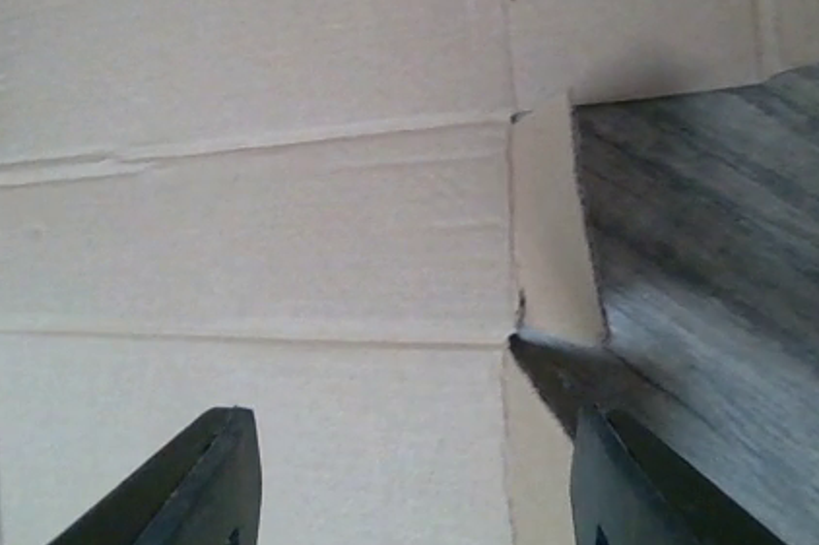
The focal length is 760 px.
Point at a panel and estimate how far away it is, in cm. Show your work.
Pixel: (253, 256)
Edges: (245, 152), (245, 336)
Apparent size = 336 - 152 = 184 px
True size ≈ 4.9 cm
Depth = focal length · true size / apparent size = 760 · 4.9 / 184 = 20.2 cm
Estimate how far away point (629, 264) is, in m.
0.16
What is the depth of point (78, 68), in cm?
23.0
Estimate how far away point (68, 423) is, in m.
0.23
